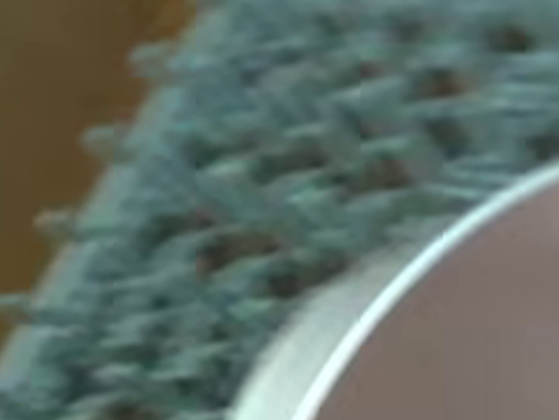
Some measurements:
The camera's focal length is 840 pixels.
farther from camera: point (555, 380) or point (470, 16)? point (470, 16)
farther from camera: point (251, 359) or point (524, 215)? point (251, 359)
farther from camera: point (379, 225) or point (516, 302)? point (379, 225)
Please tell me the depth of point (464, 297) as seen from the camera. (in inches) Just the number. 4.7
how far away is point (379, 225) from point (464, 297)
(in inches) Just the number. 12.3
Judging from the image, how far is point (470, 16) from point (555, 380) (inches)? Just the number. 14.1
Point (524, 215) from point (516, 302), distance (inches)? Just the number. 0.6
